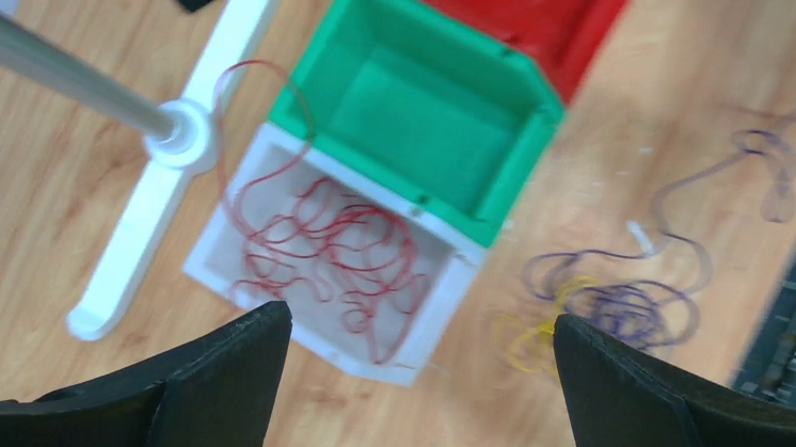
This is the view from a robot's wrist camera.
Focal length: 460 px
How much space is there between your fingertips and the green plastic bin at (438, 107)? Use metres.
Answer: Distance from the fingertips to the green plastic bin: 0.272 m.
